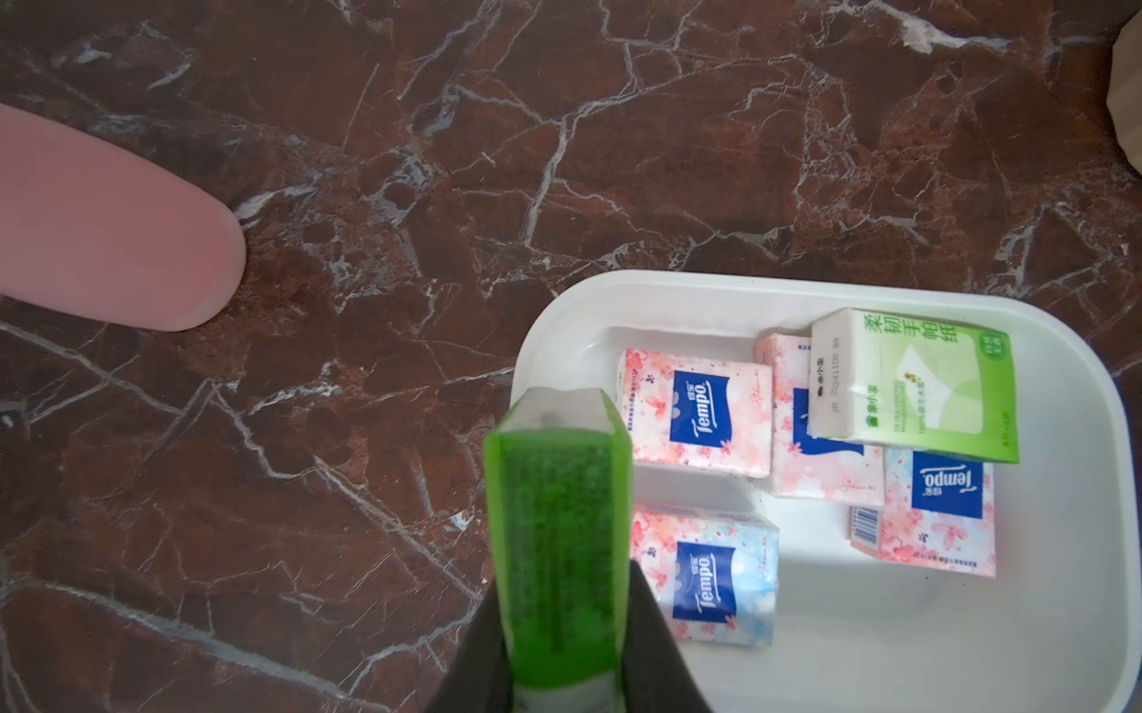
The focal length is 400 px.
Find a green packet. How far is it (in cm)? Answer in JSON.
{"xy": [910, 379], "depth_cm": 16.6}
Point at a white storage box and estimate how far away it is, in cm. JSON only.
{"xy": [894, 637], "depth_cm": 19.7}
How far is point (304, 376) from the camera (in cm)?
23.6
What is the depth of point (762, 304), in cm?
18.1
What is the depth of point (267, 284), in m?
0.244
